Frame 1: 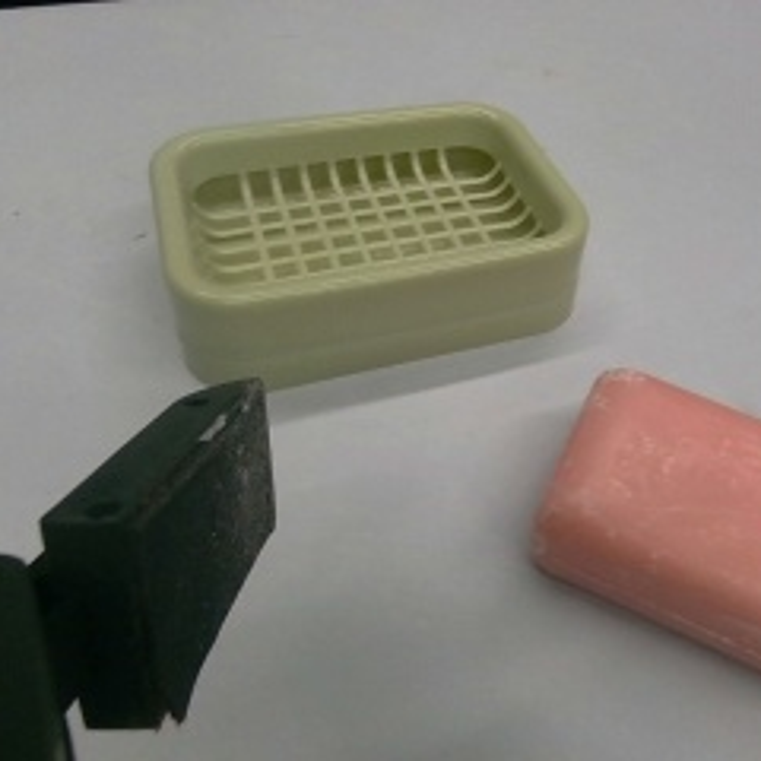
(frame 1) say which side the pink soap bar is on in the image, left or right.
right

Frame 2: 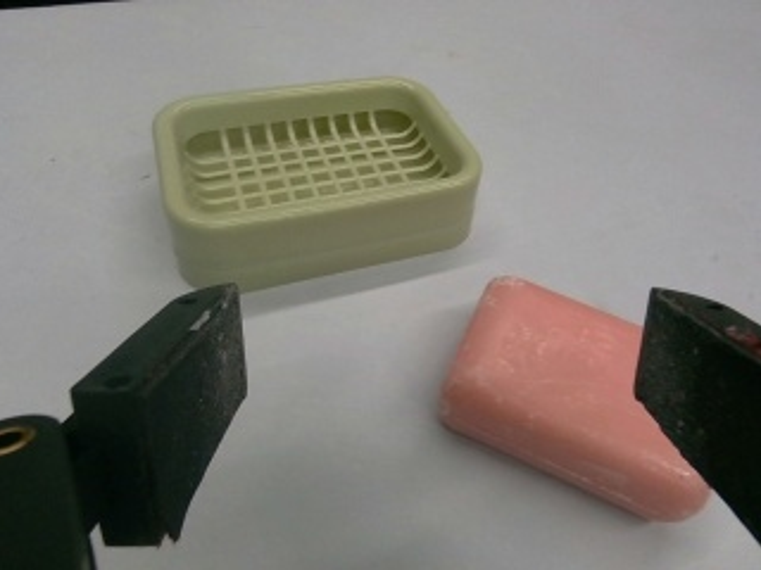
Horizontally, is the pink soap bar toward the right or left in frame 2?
right

